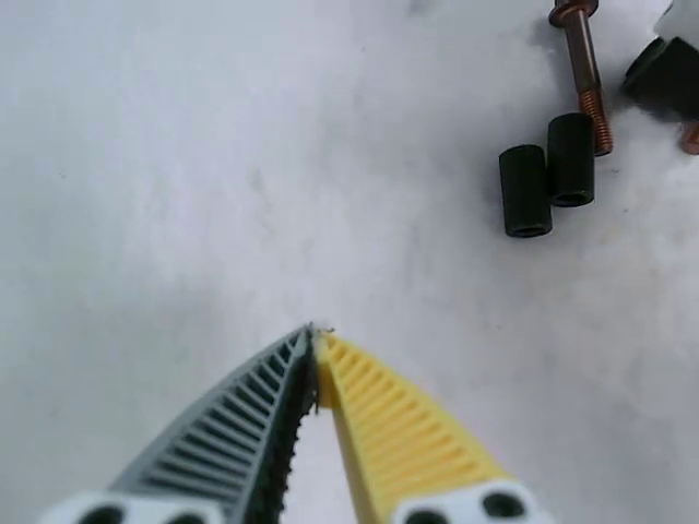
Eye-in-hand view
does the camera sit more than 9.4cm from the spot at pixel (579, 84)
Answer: Yes
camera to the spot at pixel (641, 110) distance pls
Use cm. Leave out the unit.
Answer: 21.1
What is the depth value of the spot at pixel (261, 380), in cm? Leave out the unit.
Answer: 10.9
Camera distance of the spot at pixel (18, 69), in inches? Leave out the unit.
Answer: 9.1
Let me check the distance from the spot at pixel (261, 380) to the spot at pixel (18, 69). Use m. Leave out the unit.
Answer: 0.217
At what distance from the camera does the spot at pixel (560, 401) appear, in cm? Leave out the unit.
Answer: 18.6
